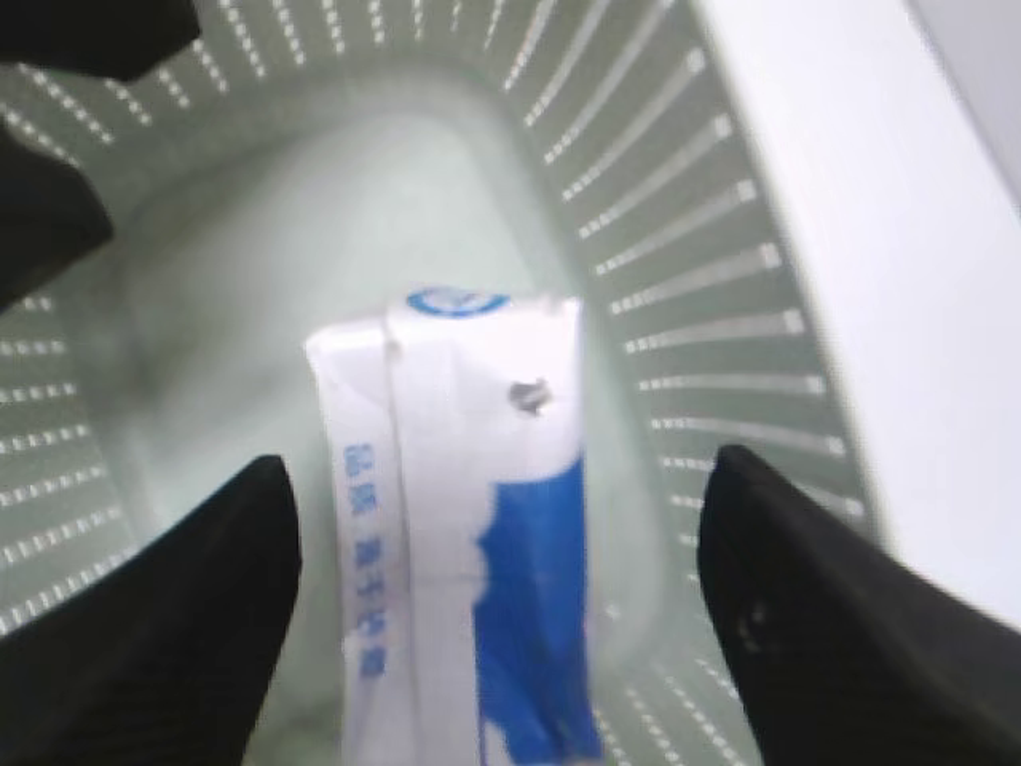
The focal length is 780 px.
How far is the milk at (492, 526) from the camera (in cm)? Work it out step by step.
True size ≈ 3.7 cm
Edge pixels: (338, 533), (584, 522)
Size in pixels = √((584 - 338)² + (533 - 522)²) = 246 px
Distance = focal length · true size / size in pixels = 780 · 3.7 / 246 = 11.7 cm
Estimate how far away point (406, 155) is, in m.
0.246
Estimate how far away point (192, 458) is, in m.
0.233
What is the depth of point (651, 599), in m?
0.260
